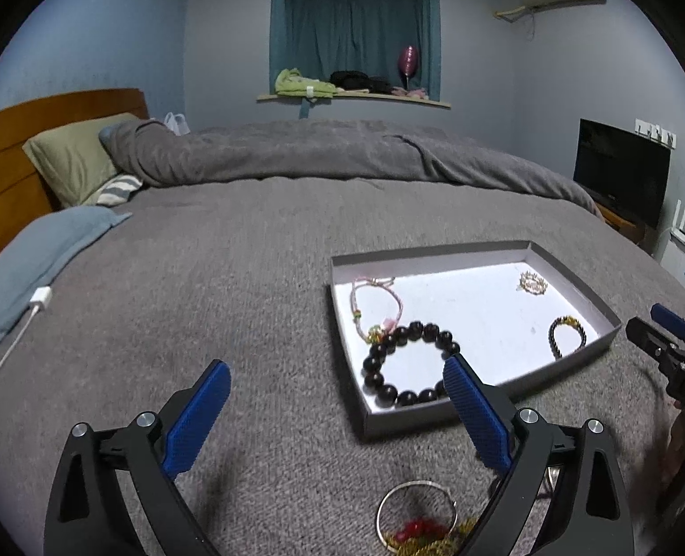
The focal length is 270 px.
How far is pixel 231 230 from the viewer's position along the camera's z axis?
440 millimetres

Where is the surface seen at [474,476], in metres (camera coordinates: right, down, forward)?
(0.082, 0.121, 0.122)

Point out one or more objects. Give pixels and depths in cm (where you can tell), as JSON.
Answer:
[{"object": "big dark bead bracelet", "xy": [416, 327]}, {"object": "rolled duvet", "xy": [338, 156], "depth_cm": 71.8}, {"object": "shallow grey tray", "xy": [427, 251], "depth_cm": 31.1}, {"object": "blue-grey cloth", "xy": [35, 254]}, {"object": "pink cord bracelet", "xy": [395, 301]}, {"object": "dark TV", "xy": [621, 174]}]

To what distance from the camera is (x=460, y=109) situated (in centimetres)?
194.2

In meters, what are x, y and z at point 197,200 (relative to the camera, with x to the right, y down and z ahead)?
(-0.355, -0.192, 0.589)

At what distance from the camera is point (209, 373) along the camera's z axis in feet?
0.301

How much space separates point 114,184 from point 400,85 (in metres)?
2.732

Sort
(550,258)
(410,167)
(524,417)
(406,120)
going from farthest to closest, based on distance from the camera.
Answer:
(406,120) > (410,167) > (550,258) > (524,417)

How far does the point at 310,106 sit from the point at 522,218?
199.3cm

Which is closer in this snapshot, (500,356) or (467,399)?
(467,399)

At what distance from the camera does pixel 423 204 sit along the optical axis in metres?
0.549

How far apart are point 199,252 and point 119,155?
0.782 meters

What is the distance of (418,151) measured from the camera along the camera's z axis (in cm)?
71.5

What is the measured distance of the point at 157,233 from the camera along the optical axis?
1.455ft

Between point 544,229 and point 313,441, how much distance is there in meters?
0.592

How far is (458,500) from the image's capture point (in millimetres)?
109

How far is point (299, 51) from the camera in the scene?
1951 mm

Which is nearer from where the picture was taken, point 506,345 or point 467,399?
point 467,399
